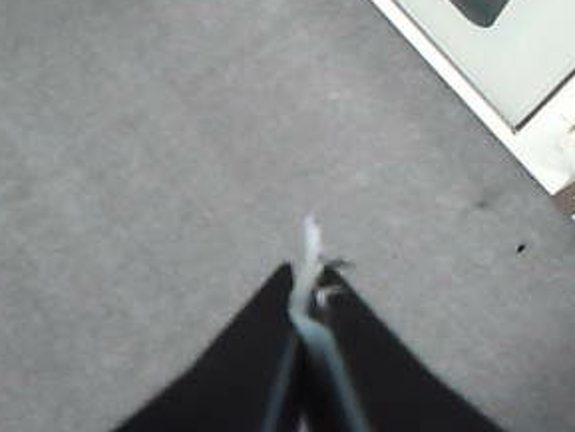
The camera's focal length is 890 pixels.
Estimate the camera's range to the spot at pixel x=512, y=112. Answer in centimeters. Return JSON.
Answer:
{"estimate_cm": 34.7}
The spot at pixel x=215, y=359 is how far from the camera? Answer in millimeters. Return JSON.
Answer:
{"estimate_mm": 101}
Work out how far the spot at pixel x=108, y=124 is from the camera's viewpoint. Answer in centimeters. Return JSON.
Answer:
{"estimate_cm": 37.7}
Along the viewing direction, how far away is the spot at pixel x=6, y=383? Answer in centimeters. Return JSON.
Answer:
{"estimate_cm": 35.0}
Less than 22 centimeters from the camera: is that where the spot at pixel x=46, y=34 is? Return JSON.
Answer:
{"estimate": false}
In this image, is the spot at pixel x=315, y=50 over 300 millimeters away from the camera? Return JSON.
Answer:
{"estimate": true}
